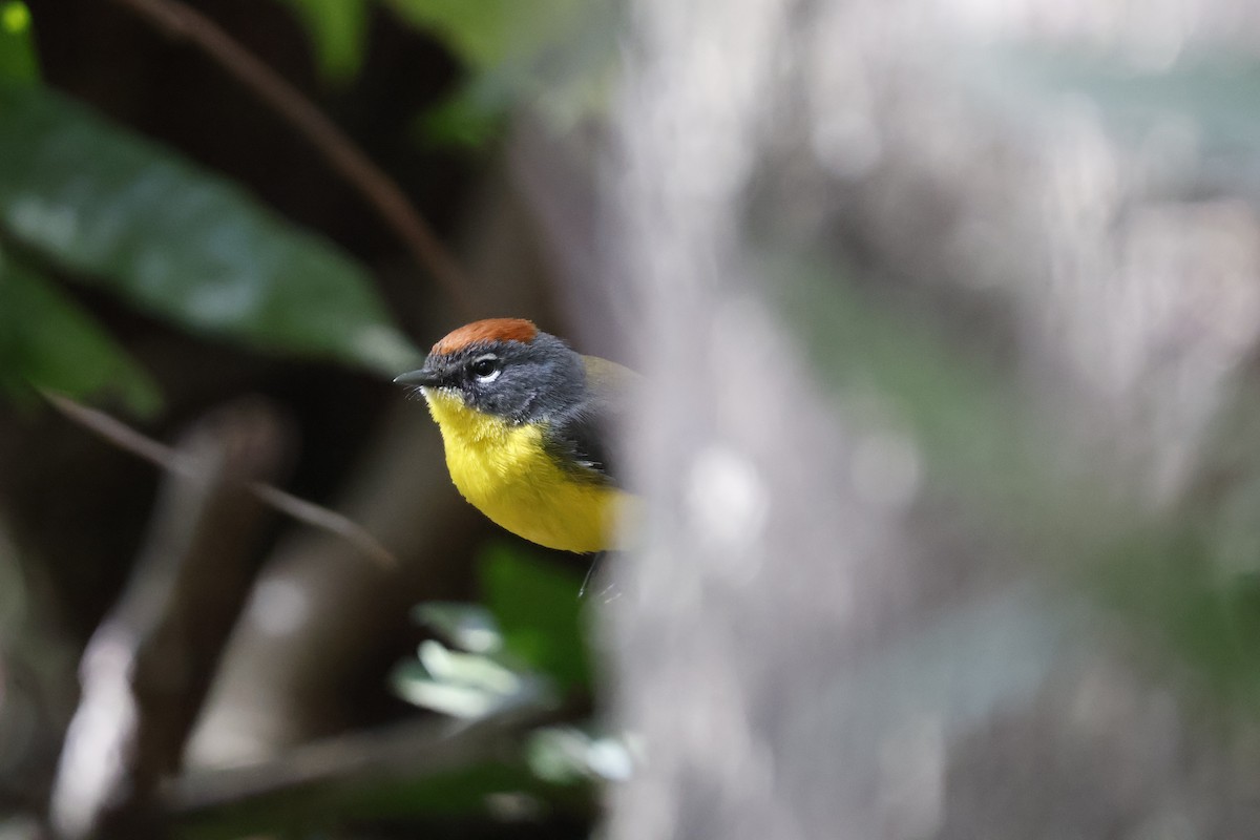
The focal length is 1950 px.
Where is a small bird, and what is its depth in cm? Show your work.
Pixel: (528, 429)
Edge pixels: (460, 329), (609, 548)
Size in pixels = sqrt((609 - 460)^2 + (548 - 329)^2) = 265 px
Physical size ≈ 5.3 cm
Depth = focal length * physical size / size in pixels = 1950 * 5.3 / 265 = 39.0 cm
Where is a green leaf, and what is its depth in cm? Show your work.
Pixel: (537, 612)
Edge pixels: (494, 544), (582, 684)
Size in pixels = sqrt((582 - 494)^2 + (684 - 544)^2) = 165 px
Physical size ≈ 4.6 cm
Depth = focal length * physical size / size in pixels = 1950 * 4.6 / 165 = 54.4 cm
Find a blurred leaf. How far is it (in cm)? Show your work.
Pixel: (466, 683)
Edge pixels: (392, 674), (550, 693)
Size in pixels = sqrt((550 - 392)^2 + (693 - 674)^2) = 159 px
Physical size ≈ 4.5 cm
Depth = focal length * physical size / size in pixels = 1950 * 4.5 / 159 = 55.2 cm
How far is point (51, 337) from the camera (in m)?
0.47
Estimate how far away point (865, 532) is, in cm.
28.9
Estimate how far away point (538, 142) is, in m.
0.59
